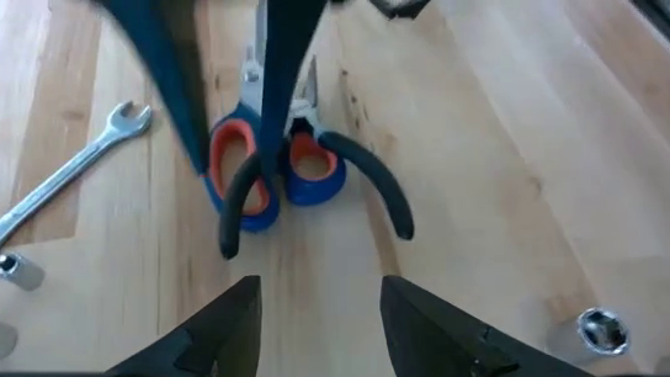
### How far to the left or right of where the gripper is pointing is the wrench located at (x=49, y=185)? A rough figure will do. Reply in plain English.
Just about 6 in left.

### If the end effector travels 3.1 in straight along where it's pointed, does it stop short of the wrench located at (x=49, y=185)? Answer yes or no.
Yes

